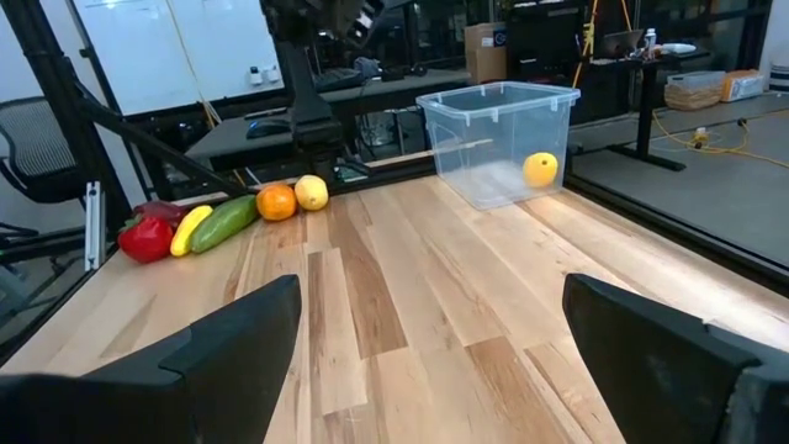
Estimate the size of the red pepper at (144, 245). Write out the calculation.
Real size ≈ 6.7 cm
Opposite edges: (142, 263), (148, 218)
Size in the image = sqrt((148 - 142)^2 + (263 - 218)^2) = 45 px
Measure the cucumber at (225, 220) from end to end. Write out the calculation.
Real size ≈ 12.4 cm
Opposite edges: (189, 243), (255, 202)
Size in the image = sqrt((255 - 189)^2 + (243 - 202)^2) = 78 px
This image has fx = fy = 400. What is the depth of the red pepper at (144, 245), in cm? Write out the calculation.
Distance = focal length * real size / size in the image = 400 * 6.7 / 45 = 59.6 cm
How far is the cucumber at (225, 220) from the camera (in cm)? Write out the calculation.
Distance = focal length * real size / size in the image = 400 * 12.4 / 78 = 63.6 cm
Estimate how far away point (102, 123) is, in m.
0.635
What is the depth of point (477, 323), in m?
0.369
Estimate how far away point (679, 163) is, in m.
2.908
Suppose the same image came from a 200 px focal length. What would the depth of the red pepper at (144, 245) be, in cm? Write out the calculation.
Distance = focal length * real size / size in the image = 200 * 6.7 / 45 = 29.8 cm
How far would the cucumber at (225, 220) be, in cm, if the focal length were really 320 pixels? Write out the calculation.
Distance = focal length * real size / size in the image = 320 * 12.4 / 78 = 50.9 cm
